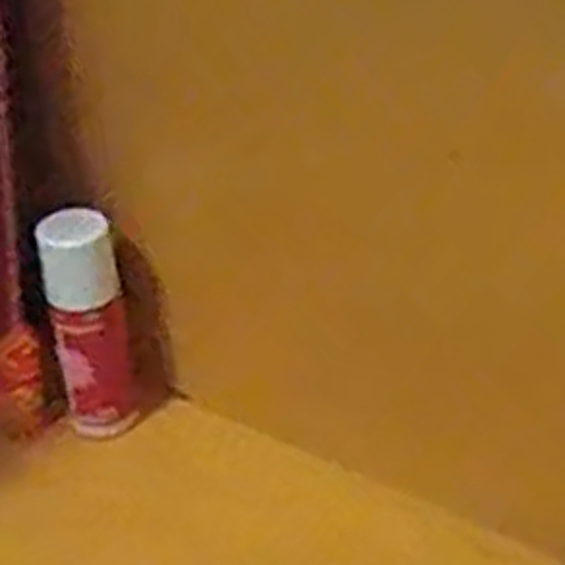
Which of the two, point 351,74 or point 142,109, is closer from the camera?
point 351,74

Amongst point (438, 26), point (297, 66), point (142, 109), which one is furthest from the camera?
point (142, 109)

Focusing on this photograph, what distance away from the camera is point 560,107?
473 mm

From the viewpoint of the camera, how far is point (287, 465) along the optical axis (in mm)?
644

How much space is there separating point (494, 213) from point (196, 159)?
15.3 centimetres

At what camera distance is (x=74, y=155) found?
633 mm

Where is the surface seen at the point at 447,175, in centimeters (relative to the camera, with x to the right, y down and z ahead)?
(6.9, -4.5, 53.2)

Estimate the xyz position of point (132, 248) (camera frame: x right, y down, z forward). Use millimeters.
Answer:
(-74, -17, 646)

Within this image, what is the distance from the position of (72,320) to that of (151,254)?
53mm

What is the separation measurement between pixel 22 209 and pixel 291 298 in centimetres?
13.2

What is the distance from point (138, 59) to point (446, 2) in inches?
6.56

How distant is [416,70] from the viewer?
20.13 inches

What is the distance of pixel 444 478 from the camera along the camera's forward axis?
60.7cm

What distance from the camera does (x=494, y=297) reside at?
1.795 feet

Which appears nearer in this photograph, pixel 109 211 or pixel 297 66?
pixel 297 66

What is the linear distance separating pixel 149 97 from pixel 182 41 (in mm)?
38

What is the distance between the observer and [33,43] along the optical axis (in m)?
0.61

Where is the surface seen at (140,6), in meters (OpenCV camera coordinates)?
(-0.063, -0.122, 0.572)

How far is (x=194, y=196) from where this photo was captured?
0.61 meters

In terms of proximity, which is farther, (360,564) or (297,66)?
(360,564)

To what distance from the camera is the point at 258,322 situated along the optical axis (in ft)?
2.07

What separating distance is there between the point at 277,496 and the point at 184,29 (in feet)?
0.77

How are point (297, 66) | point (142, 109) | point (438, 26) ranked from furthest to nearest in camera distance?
point (142, 109), point (297, 66), point (438, 26)
